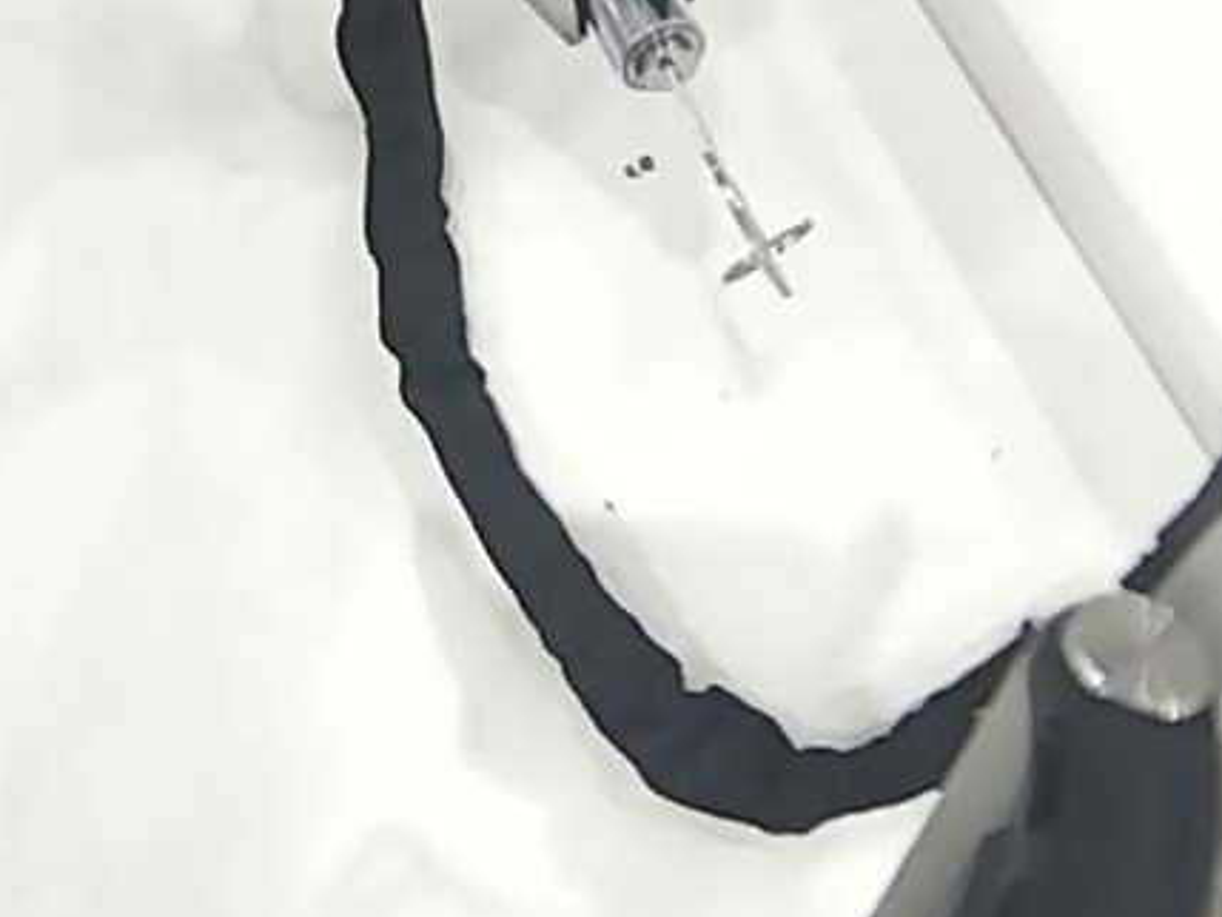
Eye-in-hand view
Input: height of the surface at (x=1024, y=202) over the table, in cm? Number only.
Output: 0.0
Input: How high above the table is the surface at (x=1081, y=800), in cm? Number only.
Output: 33.5
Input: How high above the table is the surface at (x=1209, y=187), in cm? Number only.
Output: 3.4
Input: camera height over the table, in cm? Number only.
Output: 41.9
